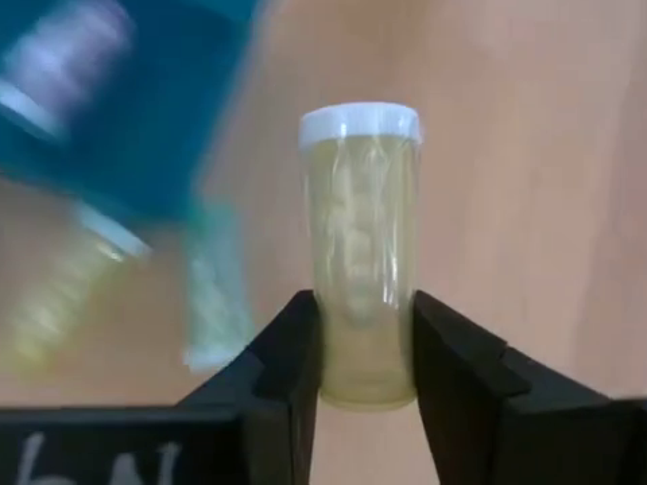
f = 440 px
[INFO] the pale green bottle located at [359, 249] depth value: 0.099 m
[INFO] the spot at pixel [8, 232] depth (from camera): 0.167 m
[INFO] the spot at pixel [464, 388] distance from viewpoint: 0.067 m
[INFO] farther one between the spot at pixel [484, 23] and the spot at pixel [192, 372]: the spot at pixel [484, 23]
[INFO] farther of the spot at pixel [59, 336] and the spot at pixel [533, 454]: the spot at pixel [59, 336]
